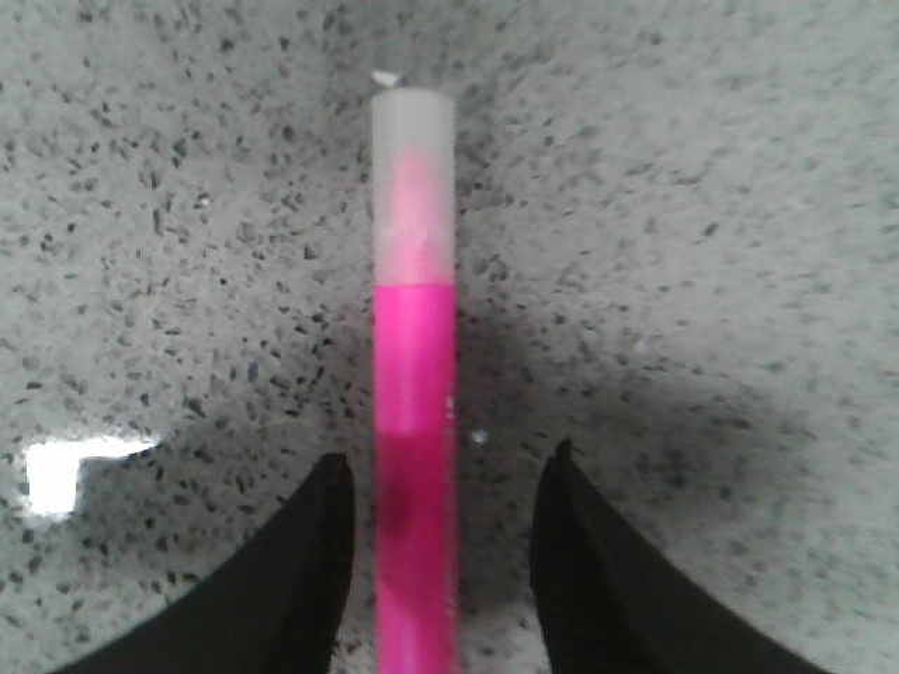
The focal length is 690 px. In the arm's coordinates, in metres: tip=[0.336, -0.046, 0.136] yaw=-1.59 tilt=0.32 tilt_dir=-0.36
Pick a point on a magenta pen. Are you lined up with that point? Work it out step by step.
Magenta pen: at (415, 423)
Going straight down, the gripper lands at: (446, 502)
Error right in the image ≈ -0.006 m
Error up in the image ≈ 0.014 m
Image right, in the arm's axes = (cos(yaw), sin(yaw)) = (cos(-1.59), sin(-1.59)) = (-0.019, -1.000)
Image up, in the arm's axes = (-sin(yaw), cos(yaw)) = (1.000, -0.019)
Move = error right × image right + error up × image up = -0.006 × (-0.019, -1.000) + 0.014 × (1.000, -0.019) = (0.014, 0.006) m
New position = tip + move = (0.336, -0.046) + (0.014, 0.006) = (0.350, -0.040) m
Length of the move = √(0.014² + 0.006²) = 0.015 m
Lined up (within 0.02 m)? 0.015 < 0.02, so yes
